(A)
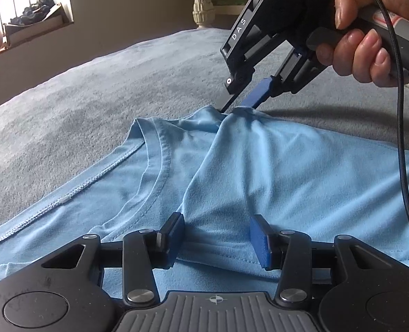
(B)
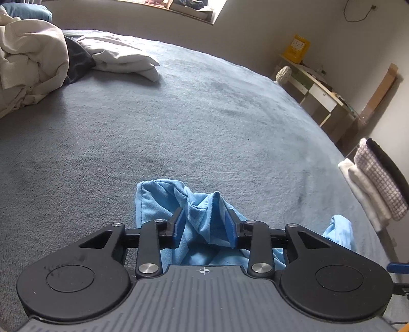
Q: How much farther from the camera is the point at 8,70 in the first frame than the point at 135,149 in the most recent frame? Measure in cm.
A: 69.0
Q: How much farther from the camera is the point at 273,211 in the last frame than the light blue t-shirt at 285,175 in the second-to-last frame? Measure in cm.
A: 9.5
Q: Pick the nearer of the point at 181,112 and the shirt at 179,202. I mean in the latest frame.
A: shirt at 179,202
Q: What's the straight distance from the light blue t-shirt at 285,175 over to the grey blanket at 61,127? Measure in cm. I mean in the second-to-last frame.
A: 29.0
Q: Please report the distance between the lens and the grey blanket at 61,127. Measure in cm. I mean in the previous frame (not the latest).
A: 31.0
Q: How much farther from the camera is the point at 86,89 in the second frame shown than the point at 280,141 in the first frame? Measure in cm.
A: 7.9
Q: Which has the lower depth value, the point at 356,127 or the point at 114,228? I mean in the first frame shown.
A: point at 114,228
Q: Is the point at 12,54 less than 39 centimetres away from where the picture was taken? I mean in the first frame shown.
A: no
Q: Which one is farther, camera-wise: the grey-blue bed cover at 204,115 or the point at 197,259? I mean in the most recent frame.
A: grey-blue bed cover at 204,115
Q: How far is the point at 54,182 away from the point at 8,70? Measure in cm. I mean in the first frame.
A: 119.5
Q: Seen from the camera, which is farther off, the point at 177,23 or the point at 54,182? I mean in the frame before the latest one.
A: point at 177,23
